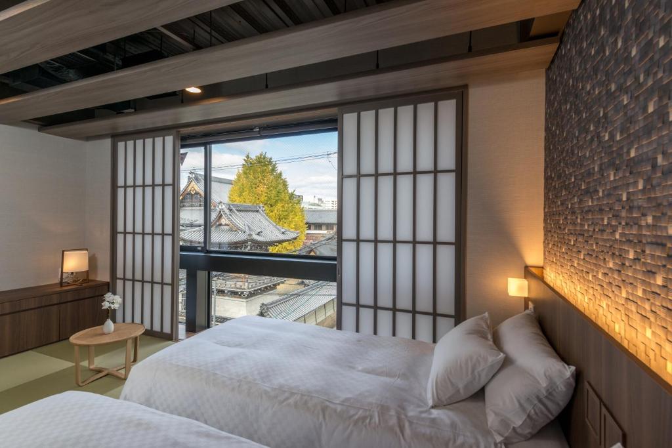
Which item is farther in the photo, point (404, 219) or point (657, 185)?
point (404, 219)

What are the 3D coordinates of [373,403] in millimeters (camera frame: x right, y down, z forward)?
(169, 802, 1462)

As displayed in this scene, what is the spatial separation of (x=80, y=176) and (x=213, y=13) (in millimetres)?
3351

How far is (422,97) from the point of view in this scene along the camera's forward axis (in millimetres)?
2785

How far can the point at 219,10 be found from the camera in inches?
95.6

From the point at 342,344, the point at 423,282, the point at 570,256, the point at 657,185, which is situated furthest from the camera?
the point at 423,282

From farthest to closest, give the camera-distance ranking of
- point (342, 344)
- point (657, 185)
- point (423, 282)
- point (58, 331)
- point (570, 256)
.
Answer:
1. point (58, 331)
2. point (423, 282)
3. point (342, 344)
4. point (570, 256)
5. point (657, 185)

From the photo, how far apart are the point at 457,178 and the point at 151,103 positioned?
3630 millimetres

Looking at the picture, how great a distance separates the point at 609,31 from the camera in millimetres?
1243

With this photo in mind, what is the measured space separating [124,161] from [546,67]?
4701mm

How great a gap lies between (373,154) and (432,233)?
0.90m

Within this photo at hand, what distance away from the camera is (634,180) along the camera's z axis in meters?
1.02

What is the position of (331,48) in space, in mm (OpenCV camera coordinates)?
(-27, -1109, 2059)

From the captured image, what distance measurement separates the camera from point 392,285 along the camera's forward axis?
2.93m

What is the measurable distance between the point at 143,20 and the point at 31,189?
11.4ft

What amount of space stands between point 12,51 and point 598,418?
3.57m

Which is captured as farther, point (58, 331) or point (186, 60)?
point (58, 331)

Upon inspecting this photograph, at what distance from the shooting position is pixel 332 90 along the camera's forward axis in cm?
271

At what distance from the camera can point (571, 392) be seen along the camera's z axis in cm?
124

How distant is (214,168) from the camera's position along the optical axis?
14.2 feet

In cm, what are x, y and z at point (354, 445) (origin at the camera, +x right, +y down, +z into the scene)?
(8, 91, 134)

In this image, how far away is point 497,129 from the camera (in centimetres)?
261
